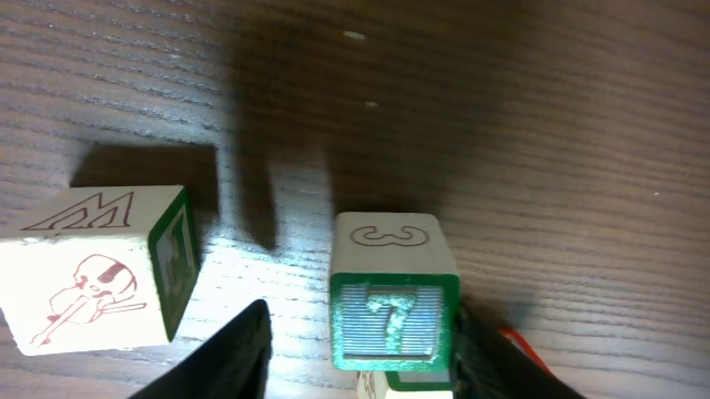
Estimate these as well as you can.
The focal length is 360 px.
If a spotlight sweeping sideways lit the pale block at (x=425, y=382) first and then the cube at (x=100, y=266), which way was it moving, right or left?
Answer:
Left
In a horizontally flipped copy of this photo, which side of the pale block at (x=425, y=382) would the cube at (x=100, y=266) be on: left or right?
Answer:
Right
If paint floods the photo upward from the bottom, does the pale block at (x=425, y=382) stay clear of it longer than the cube at (x=100, y=266)?
Answer:
No
